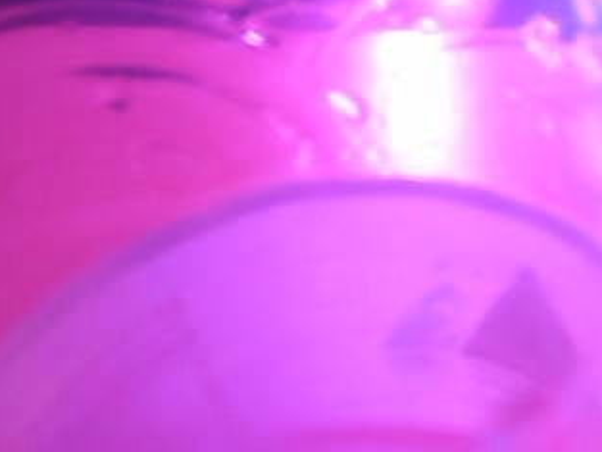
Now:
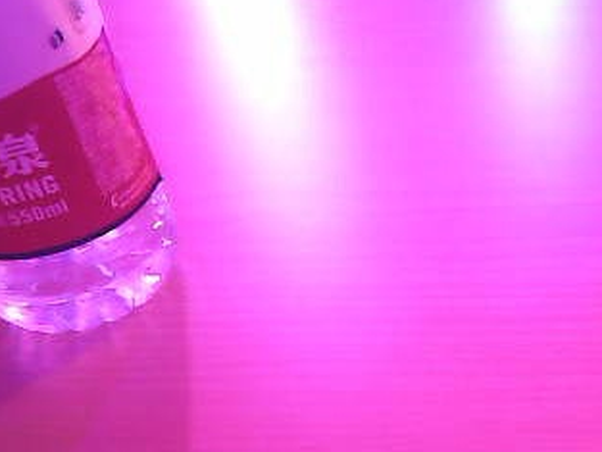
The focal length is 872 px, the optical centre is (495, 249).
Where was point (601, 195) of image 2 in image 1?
out of view
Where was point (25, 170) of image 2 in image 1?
out of view
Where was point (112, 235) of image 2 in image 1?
out of view
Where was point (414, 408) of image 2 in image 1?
out of view
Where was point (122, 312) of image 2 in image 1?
out of view
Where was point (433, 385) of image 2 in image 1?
out of view
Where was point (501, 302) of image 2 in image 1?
out of view
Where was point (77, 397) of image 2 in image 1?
out of view
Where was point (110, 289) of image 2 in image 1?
out of view
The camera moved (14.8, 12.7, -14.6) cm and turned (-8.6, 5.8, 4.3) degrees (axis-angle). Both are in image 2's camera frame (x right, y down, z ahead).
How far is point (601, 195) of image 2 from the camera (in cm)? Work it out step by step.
In image 1: out of view, so can't triangulate
Estimated depth ≈ 34.2 cm
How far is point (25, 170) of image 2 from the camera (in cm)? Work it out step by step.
In image 1: out of view, so can't triangulate
Estimated depth ≈ 24.8 cm
